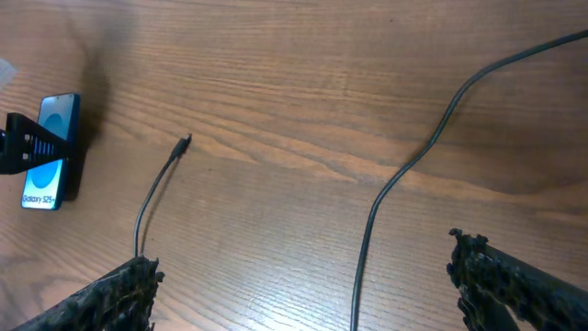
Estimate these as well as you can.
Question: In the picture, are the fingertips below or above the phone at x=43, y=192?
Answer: below

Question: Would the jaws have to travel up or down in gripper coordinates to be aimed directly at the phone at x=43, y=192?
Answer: down

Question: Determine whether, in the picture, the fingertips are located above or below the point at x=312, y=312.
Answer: above

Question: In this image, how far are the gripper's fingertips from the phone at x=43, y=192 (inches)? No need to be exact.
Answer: 16

